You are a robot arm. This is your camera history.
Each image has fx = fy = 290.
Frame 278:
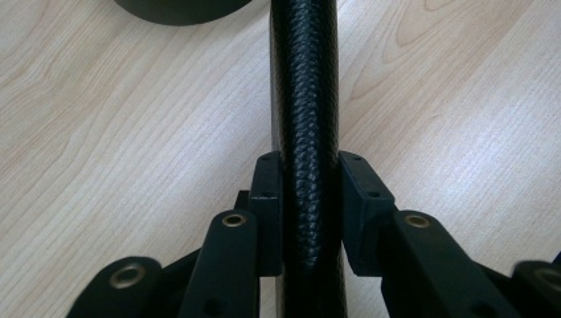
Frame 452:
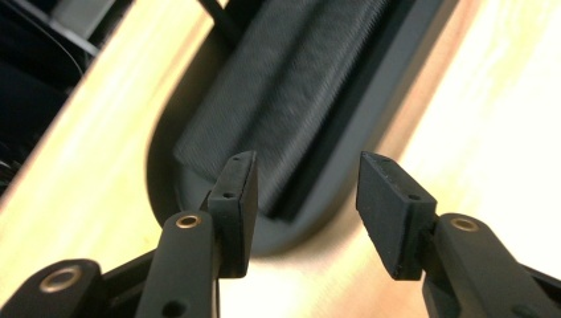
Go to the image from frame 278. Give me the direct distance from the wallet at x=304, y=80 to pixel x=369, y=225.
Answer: 0.048 metres.
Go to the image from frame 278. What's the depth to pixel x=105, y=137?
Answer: 0.188 metres.
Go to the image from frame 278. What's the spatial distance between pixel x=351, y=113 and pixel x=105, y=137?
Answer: 0.160 metres.
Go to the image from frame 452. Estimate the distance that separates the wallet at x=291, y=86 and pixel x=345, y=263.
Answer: 0.111 metres.
